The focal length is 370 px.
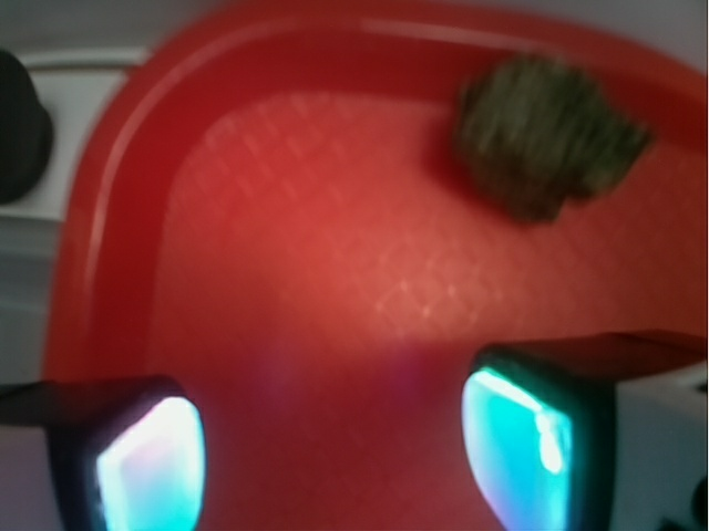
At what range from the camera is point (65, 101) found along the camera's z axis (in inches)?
4.33

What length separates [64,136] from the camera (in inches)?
4.29
